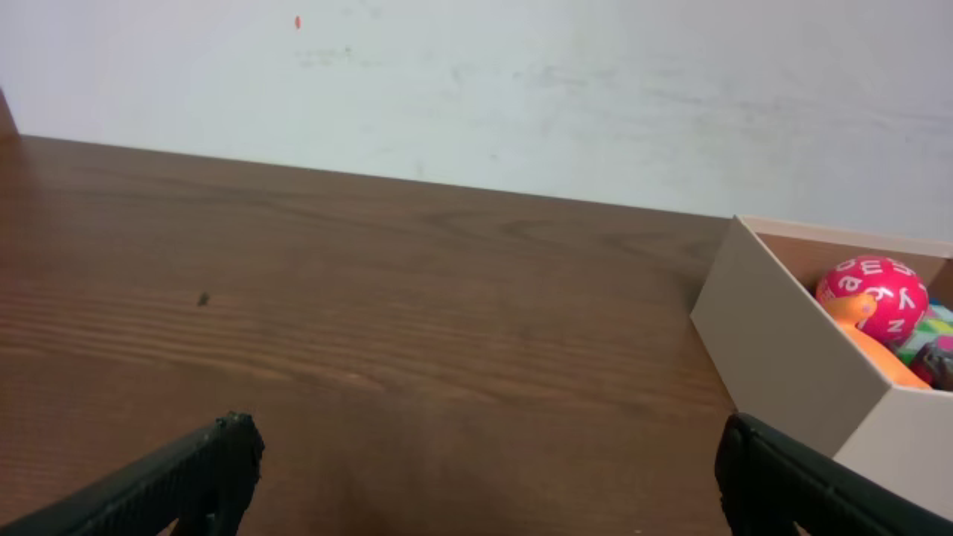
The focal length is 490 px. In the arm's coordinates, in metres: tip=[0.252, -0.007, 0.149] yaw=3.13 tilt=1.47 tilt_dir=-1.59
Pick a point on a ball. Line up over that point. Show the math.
Ball: pixel (871, 274)
Spot straight below the gripper: below the image
Offset right in the image ≈ 0.279 m
Offset up in the image ≈ 0.216 m
Image right, in the arm's axes = (cos(yaw), sin(yaw)) = (cos(3.13), sin(3.13)) = (-1.000, 0.012)
Image up, in the arm's axes = (-sin(yaw), cos(yaw)) = (-0.012, -1.000)
Move = offset right × image right + offset up × image up = 0.279 × (-1.000, 0.012) + 0.216 × (-0.012, -1.000) = (-0.282, -0.213) m
Goal = tip + move = (0.252, -0.007) + (-0.282, -0.213) = (-0.030, -0.220) m
Distance to move = √((-0.282)² + (-0.213)²) = 0.353 m
Lined up already (within 0.02 m)? 0.353 ≥ 0.02, so no
